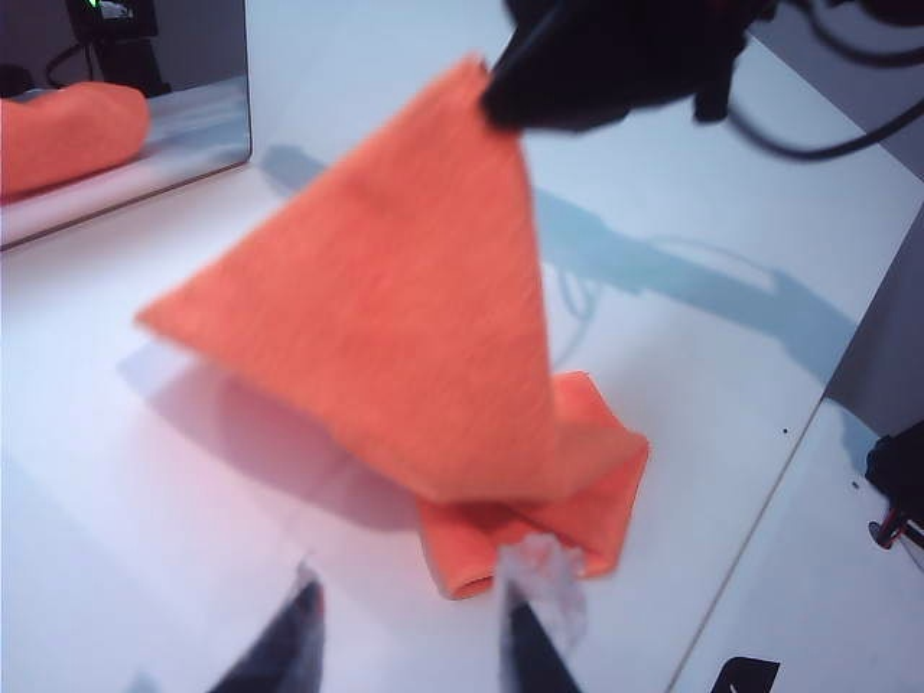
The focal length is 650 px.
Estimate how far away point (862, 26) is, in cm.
96.8
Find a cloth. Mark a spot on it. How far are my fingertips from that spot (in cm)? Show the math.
Where the fingertips would meet: pixel (410, 611), depth ≈ 9.5 cm
Cloth: pixel (75, 130), depth ≈ 28.0 cm
Ahead = object depth − fingertip depth = 28.0 − 9.5 = 18.5 cm
Right of the fingertips ≈ -16.0 cm
Down from the fingertips ≈ -13.0 cm
Distance = √(ahead² + right² + down²) = √(18.5² + (-16.0)² + (-13.0)²) = 27.7 cm
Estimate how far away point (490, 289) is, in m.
0.227
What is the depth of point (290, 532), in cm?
27.5
